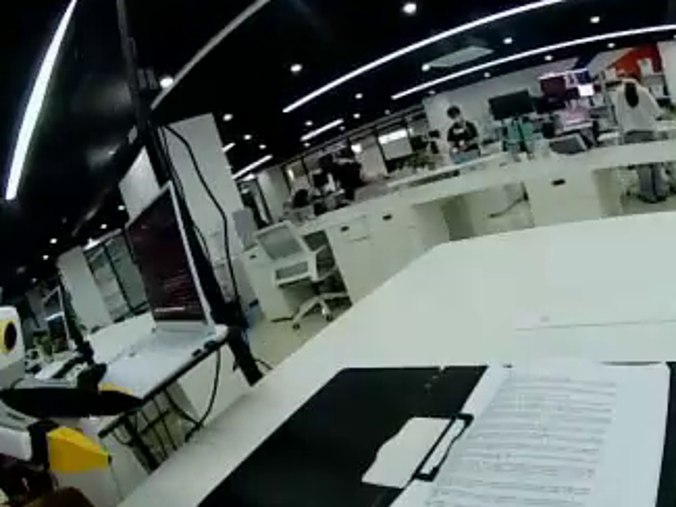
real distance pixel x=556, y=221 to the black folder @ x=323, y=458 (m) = 2.22
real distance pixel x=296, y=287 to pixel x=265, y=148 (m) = 2.81
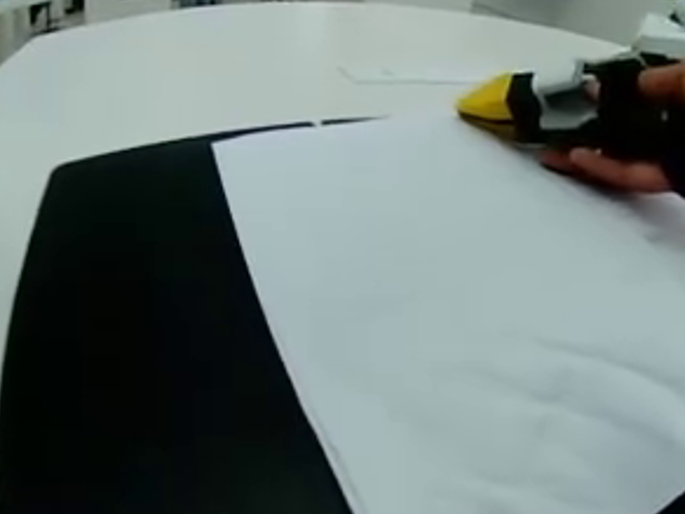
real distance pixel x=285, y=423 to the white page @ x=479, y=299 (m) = 0.09
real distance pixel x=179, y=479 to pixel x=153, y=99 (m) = 0.35
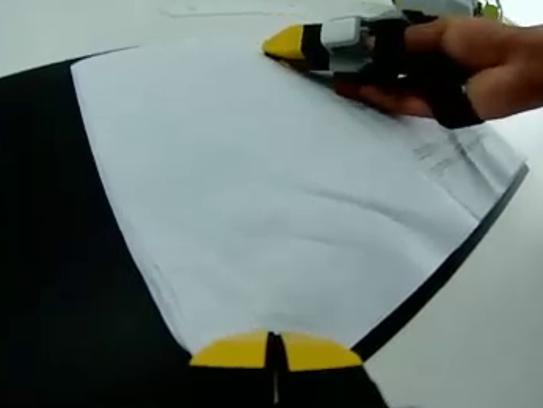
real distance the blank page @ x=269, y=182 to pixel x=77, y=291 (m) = 0.11
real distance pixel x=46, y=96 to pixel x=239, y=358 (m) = 0.24
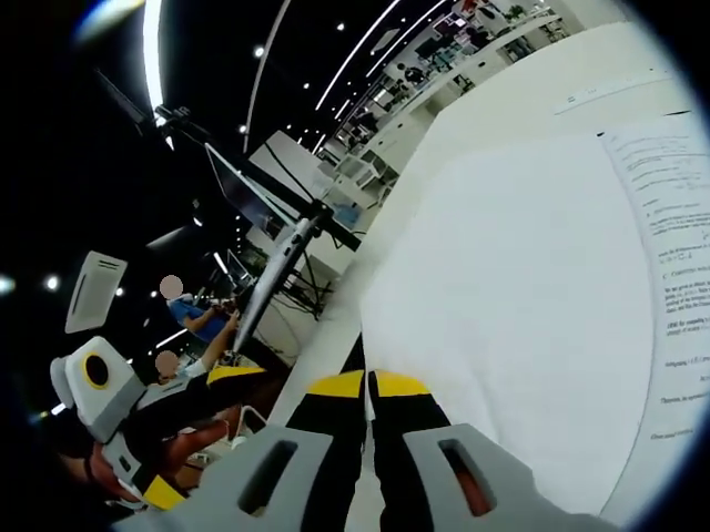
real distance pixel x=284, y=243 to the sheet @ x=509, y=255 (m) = 0.36
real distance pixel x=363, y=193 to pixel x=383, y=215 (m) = 2.96
